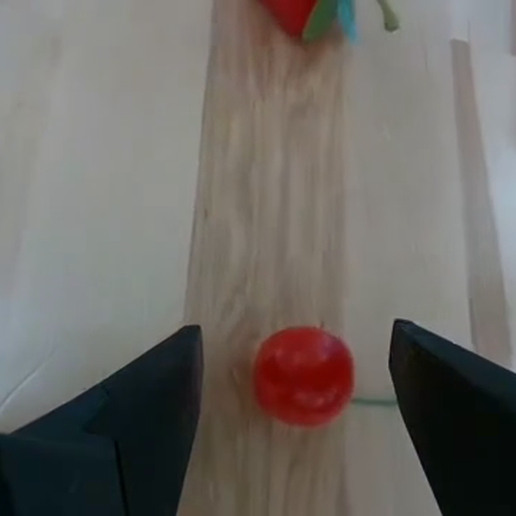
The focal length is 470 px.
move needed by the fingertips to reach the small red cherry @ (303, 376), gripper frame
Roughly 0.2 cm right, 0.7 cm down and 0.2 cm back.

